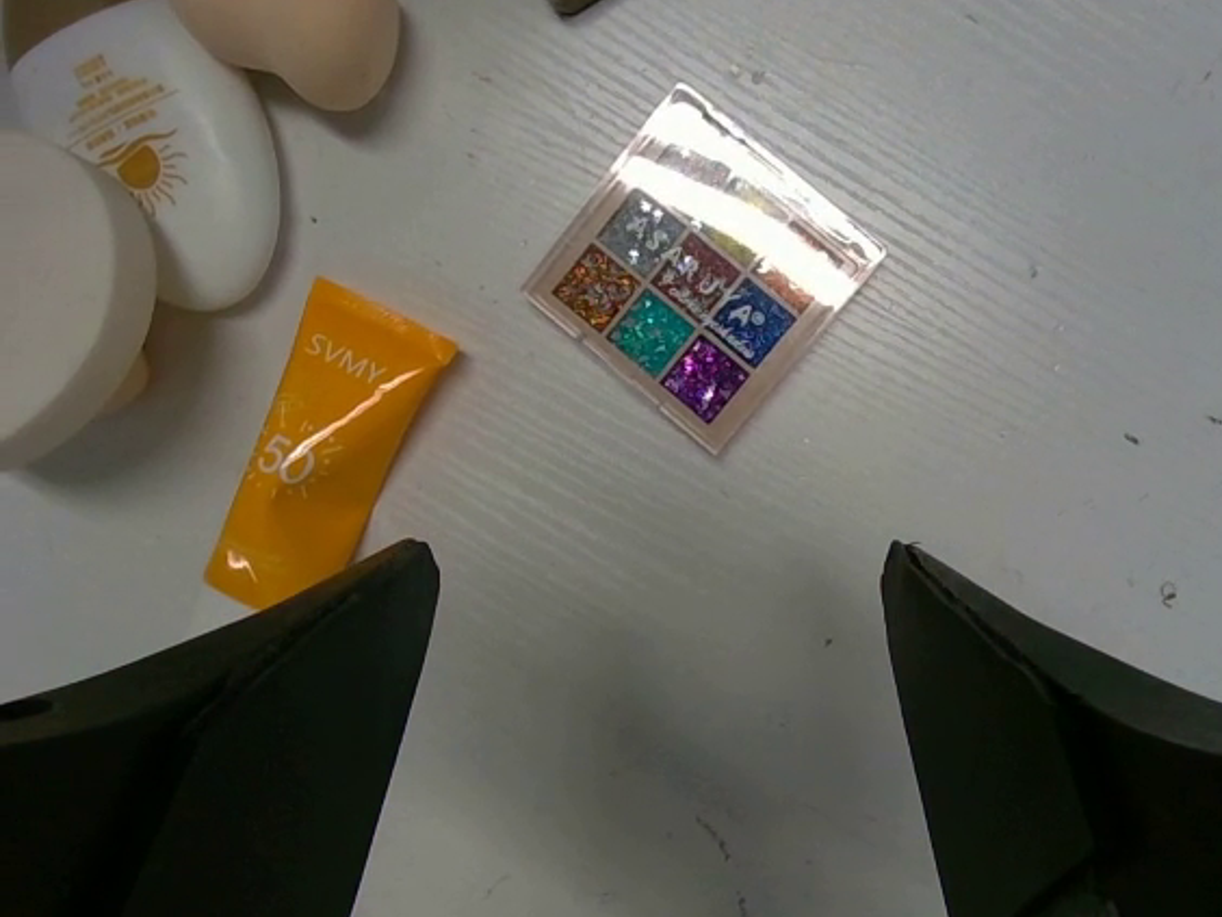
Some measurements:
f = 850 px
Quick check: width of the square glitter palette in cm? Tell me briefly.
Edge to edge, the square glitter palette spans 7.2 cm.
How distant is the white egg-shaped bottle near (118, 87) from the square glitter palette near (705, 267) in cm? Use a full sentence.
The 3D distance between the square glitter palette near (705, 267) and the white egg-shaped bottle near (118, 87) comes to 15.9 cm.
